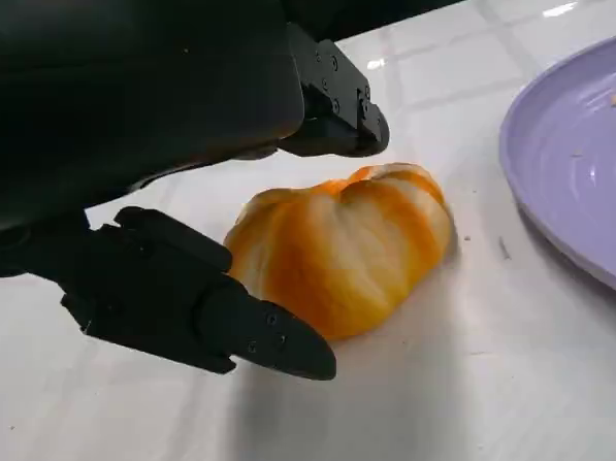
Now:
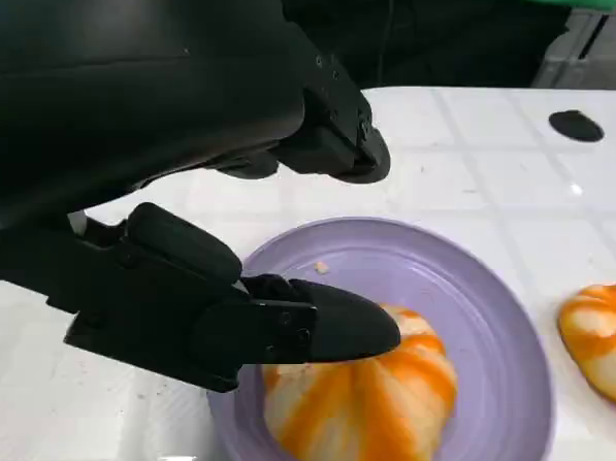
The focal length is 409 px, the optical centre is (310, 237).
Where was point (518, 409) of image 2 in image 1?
out of view
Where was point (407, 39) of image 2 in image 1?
out of view
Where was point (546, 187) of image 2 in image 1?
out of view
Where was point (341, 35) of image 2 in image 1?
out of view
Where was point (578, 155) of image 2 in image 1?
out of view
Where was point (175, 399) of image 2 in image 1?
[484, 271]
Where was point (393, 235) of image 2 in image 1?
out of view
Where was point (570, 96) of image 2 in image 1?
out of view
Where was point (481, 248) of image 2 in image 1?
out of view
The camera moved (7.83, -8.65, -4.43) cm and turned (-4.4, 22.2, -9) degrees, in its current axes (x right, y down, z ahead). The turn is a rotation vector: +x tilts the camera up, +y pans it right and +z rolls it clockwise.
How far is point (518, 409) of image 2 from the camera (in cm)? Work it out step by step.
Match in image 1: out of view, so can't triangulate
Depth by eye ~ 22.8 cm
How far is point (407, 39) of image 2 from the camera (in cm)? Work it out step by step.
Match in image 1: out of view, so can't triangulate
Depth by eye ~ 61.5 cm
